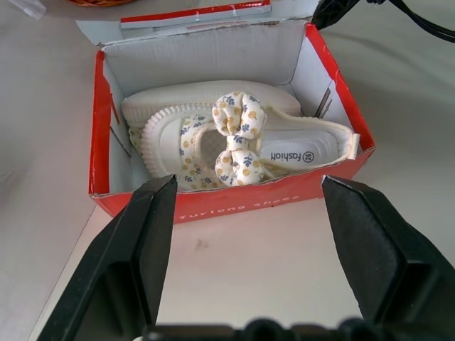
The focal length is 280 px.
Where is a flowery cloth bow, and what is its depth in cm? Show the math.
Position in the image: (237, 113)
Endpoints: (239, 91), (239, 185)
Span in pixels = 185 - 91 = 94 px
Physical span ≈ 6.1 cm
Depth = focal length × physical span / span in pixels = 280 × 6.1 / 94 = 18.2 cm
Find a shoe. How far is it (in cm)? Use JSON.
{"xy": [239, 142], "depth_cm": 18.4}
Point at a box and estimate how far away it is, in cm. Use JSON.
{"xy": [283, 53], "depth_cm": 26.7}
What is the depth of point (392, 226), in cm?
6.7
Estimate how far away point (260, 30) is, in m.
0.245
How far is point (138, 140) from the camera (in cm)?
26.1
